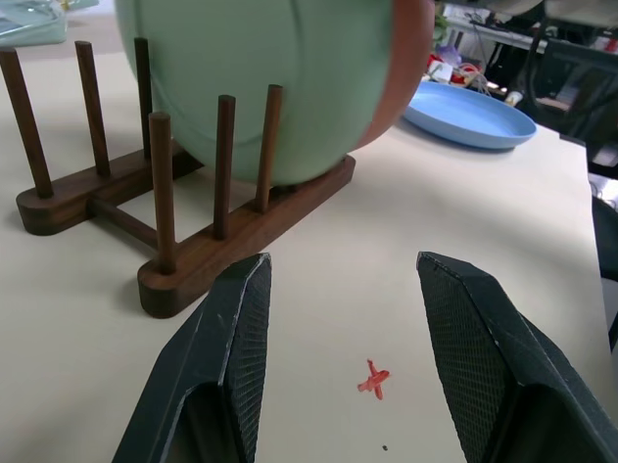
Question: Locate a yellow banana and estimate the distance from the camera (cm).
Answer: No yellow banana in view, so I can't say.

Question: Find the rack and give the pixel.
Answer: (241, 231)

